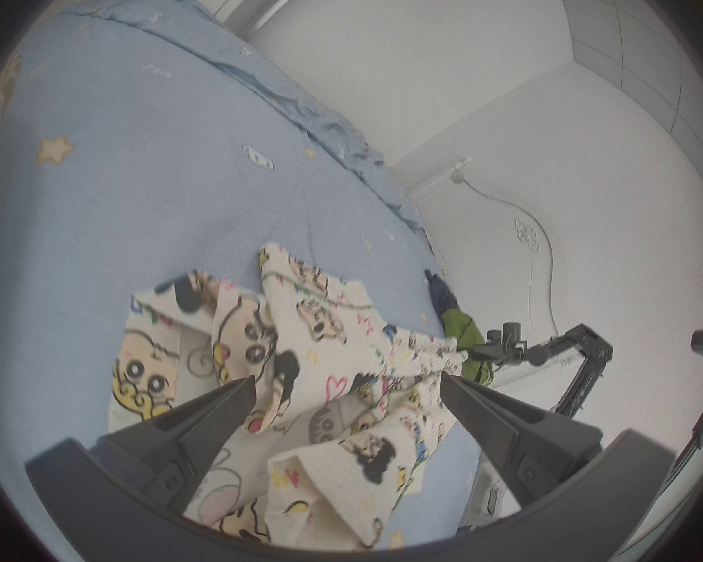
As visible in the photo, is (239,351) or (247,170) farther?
(247,170)

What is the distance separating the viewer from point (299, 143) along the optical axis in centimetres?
37.2

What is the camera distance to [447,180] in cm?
130.3

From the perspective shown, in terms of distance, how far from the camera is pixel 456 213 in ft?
3.981

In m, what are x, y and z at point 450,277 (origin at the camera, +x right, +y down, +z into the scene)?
(0.599, -0.021, 1.160)

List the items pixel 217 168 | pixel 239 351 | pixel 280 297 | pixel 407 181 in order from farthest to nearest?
1. pixel 407 181
2. pixel 217 168
3. pixel 280 297
4. pixel 239 351

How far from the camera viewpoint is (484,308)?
3.282 feet

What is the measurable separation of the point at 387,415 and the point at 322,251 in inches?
7.93

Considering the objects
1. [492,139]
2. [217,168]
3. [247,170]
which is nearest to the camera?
[217,168]

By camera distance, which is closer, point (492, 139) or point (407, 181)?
point (492, 139)

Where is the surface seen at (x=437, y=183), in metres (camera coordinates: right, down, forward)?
(0.637, -0.719, 1.346)

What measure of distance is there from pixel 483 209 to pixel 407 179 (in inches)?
29.71

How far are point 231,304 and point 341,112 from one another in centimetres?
171.0

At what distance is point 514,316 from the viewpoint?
891 mm

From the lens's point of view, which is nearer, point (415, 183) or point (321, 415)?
point (321, 415)

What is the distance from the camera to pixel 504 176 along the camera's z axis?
104.5cm

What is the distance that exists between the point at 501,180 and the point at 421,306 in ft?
3.973

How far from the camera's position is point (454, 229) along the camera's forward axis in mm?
1201

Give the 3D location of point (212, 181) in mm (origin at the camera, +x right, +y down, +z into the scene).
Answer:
(-132, -95, 157)

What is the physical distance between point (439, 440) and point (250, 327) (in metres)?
0.315

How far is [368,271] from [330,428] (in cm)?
24.7

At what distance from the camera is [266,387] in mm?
98

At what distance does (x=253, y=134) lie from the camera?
0.821ft
